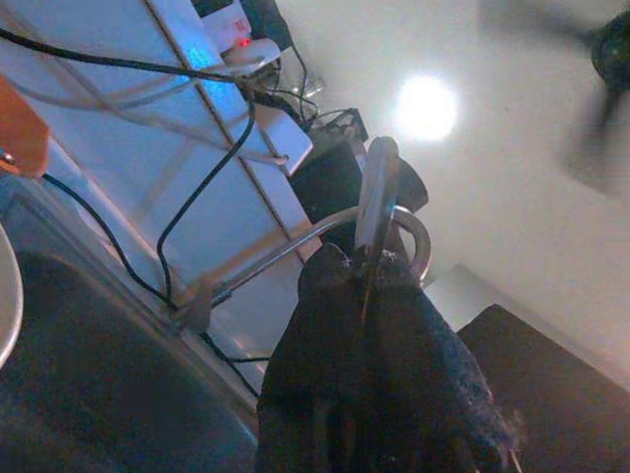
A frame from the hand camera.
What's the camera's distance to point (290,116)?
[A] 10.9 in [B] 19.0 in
B
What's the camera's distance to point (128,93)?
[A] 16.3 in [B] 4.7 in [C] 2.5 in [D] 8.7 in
A
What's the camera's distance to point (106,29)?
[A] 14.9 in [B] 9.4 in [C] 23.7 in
A
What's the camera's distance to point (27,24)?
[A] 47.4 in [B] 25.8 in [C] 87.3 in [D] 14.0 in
D
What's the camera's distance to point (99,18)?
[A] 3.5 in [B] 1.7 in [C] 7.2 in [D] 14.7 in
D
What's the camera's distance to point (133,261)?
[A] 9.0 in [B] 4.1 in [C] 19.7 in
C
